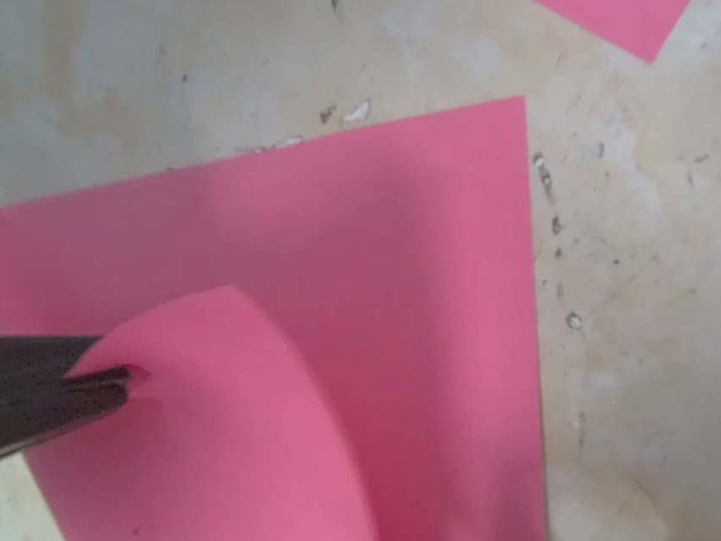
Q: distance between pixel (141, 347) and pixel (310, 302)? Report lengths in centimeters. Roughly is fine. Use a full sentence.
The straight-line distance between pixel (141, 347) and pixel (310, 302) is 3 centimeters.

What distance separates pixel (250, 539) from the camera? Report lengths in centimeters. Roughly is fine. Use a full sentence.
The range from the camera to pixel (250, 539) is 15 centimeters.

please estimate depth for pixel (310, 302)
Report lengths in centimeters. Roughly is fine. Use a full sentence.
Relative to the camera, pixel (310, 302) sits at a depth of 14 centimeters.

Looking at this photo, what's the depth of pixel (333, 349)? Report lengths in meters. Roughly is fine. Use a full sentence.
Measured from the camera, pixel (333, 349) is 0.14 meters away.

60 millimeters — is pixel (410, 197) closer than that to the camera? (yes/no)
no

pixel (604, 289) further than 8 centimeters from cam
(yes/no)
yes

